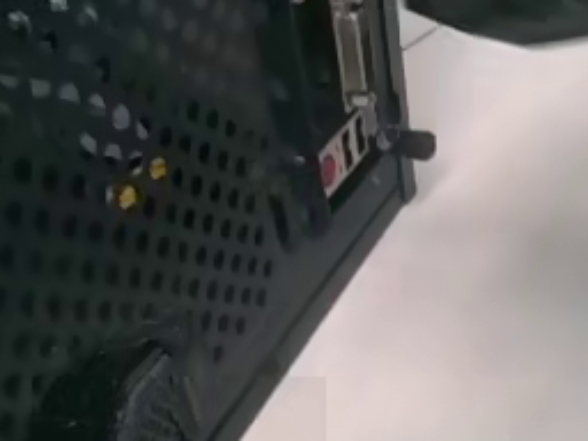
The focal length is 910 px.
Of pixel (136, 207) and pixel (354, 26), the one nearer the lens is pixel (136, 207).
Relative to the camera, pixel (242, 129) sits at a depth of 9 inches.
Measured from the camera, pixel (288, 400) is 10 inches away.
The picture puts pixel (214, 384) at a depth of 9 inches.
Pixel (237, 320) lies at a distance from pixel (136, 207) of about 2 inches.
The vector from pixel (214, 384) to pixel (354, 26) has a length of 4 inches.
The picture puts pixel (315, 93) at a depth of 9 inches.
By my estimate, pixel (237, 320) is 9 inches from the camera.
